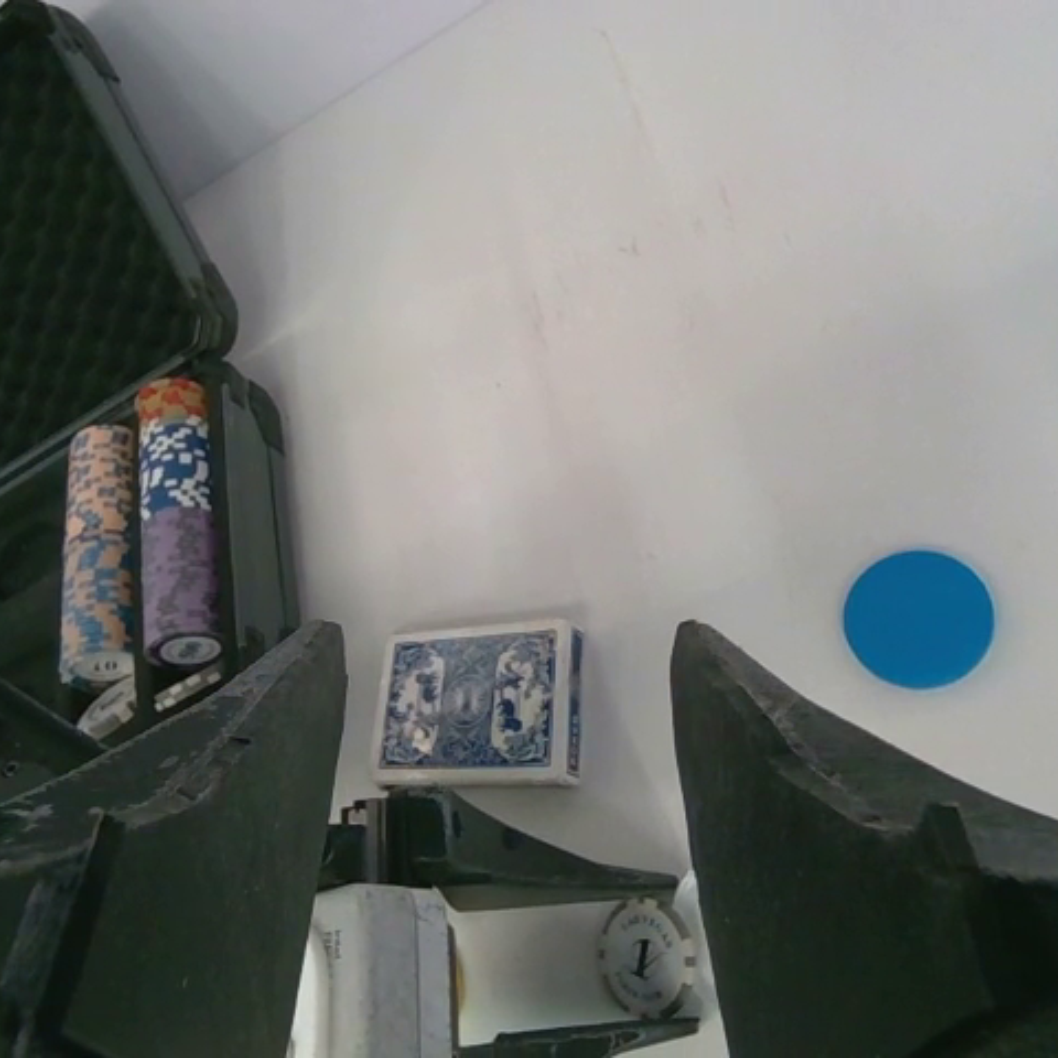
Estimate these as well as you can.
The real width of the blue disc near column 920, row 611 is roughly 5 centimeters.
The range from the camera to the blue disc near column 920, row 611 is 34 centimeters.
